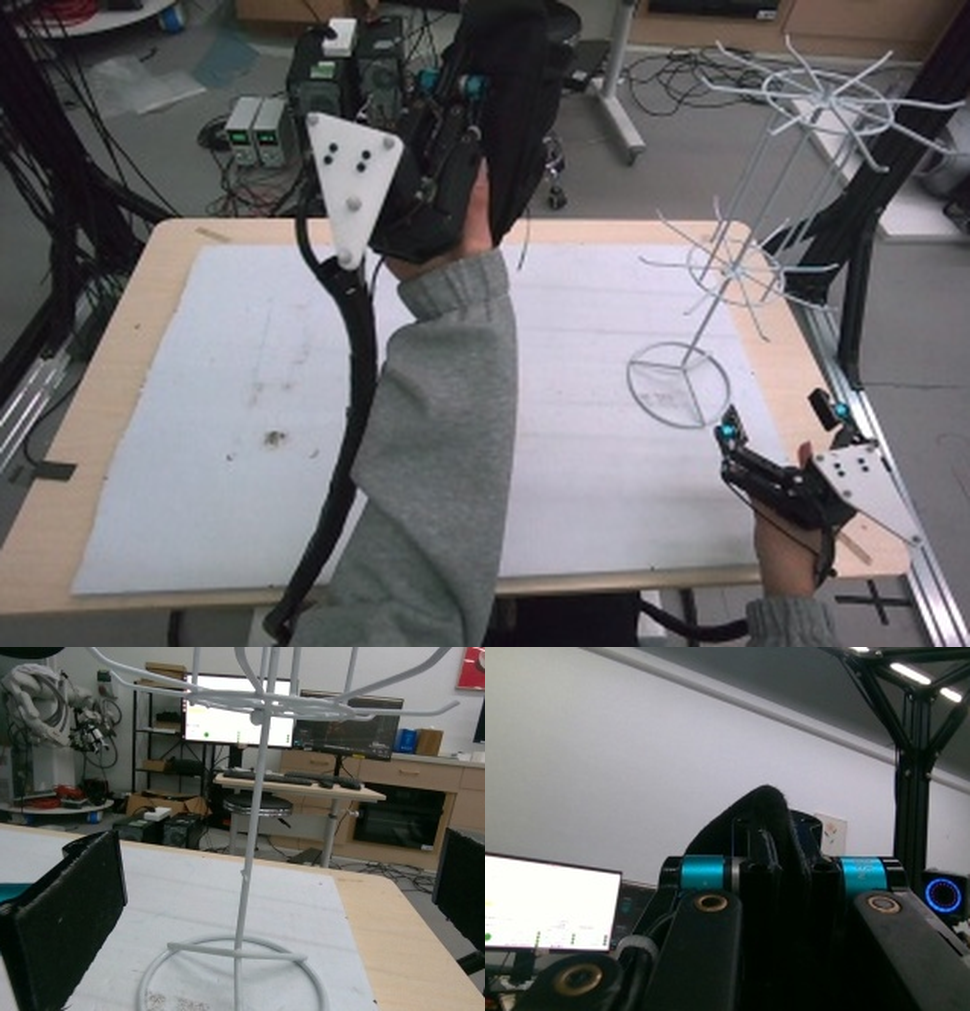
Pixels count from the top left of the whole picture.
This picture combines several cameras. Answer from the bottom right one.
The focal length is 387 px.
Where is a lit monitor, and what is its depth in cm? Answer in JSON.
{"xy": [533, 903], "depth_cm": 153.3}
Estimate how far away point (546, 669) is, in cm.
304.8
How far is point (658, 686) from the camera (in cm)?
341.0
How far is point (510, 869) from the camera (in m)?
1.504
